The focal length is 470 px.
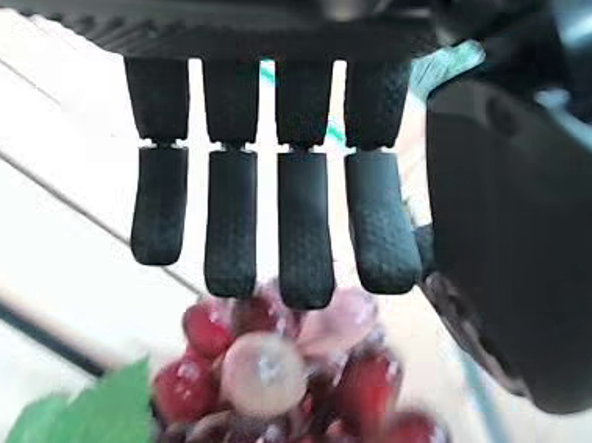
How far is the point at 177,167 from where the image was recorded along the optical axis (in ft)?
0.426

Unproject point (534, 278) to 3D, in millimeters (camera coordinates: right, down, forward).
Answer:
(42, 10, 87)

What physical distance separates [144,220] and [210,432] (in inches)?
2.23

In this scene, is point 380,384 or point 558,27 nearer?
point 558,27

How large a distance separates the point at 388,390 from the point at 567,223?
0.265 ft

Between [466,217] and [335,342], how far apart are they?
70 mm

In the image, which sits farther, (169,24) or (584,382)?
(584,382)

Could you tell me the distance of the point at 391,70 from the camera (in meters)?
0.109

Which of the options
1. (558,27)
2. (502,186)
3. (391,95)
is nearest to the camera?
(558,27)

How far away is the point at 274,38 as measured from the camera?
0.071 metres

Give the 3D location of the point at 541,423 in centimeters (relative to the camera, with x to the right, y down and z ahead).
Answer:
(9.0, 7.4, 18.7)

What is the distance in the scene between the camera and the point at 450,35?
6.6cm

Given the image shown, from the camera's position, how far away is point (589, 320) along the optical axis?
3.15 inches

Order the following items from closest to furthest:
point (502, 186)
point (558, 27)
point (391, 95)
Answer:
1. point (558, 27)
2. point (502, 186)
3. point (391, 95)

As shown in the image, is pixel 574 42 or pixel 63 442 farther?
pixel 63 442

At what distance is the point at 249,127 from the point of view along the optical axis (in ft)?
0.440

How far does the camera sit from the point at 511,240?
0.288ft

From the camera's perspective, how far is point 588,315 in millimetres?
80

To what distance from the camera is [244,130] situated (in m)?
0.134

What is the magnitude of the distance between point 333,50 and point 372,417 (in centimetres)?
9.9

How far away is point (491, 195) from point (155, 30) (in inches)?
2.47

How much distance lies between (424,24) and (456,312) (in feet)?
0.230

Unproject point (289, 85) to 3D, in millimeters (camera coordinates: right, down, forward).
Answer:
(-1, -34, 116)
